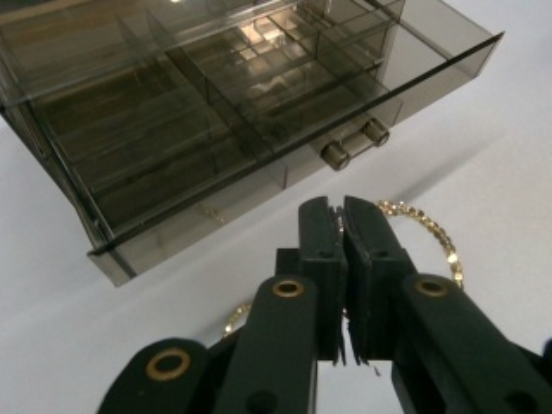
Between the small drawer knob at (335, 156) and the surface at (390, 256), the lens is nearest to the surface at (390, 256).
